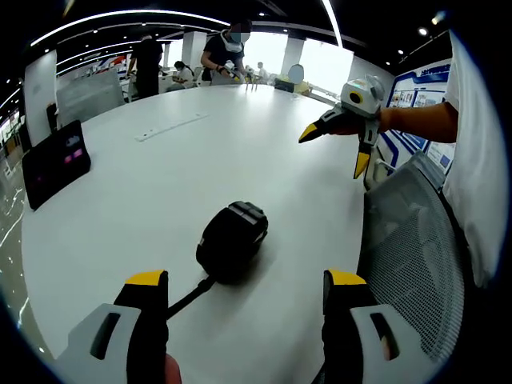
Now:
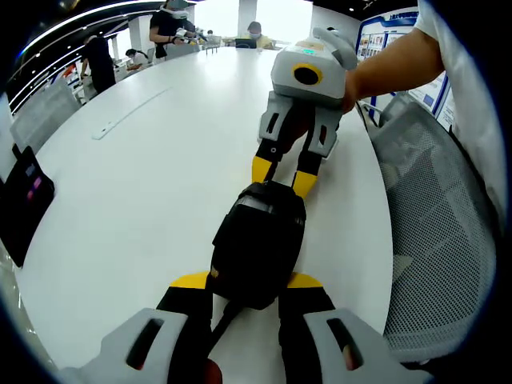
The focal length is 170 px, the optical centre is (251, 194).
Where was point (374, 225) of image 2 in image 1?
[342, 261]
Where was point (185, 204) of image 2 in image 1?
[199, 208]
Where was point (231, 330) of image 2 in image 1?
[201, 299]
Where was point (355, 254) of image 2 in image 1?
[316, 277]
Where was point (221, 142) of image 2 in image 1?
[237, 173]
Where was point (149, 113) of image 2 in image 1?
[187, 132]
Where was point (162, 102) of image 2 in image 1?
[200, 126]
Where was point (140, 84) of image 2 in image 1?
[184, 102]
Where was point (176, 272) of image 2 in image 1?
[178, 249]
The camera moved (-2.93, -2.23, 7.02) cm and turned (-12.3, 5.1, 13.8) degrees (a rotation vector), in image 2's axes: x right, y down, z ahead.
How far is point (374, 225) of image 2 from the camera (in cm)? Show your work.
Same point in image 1: (342, 261)
Lens distortion: too large to triangulate
Depth by eye: about 18.6 cm
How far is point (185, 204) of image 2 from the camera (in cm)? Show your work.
Same point in image 1: (199, 208)
Lens distortion: small
Without the rotation = (199, 208) rotated by (12.3, -5.1, -13.8) degrees = (183, 186)
Parallax in y = 186 - 204 = -18 px
Pixels from centre = 186 - 194 = -8 px
Depth = (focal length * move down - pixels from centre * move ahead) / parallax = (170 * (-2.23) - (-8) * 7.02) / (-18) = (-379.1 - (-56.16)) / (-18) = -322.94 / (-18) = 17.9 cm
